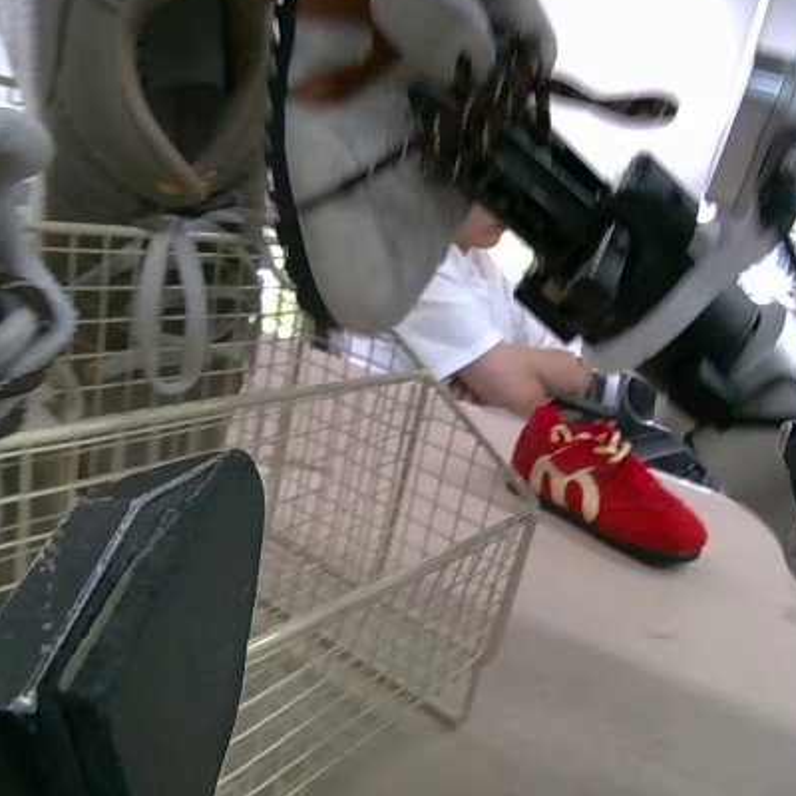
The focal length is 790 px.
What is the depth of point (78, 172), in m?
0.261
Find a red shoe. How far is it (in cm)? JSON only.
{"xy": [580, 466], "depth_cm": 58.0}
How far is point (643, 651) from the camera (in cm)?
43.8
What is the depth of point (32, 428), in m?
0.190
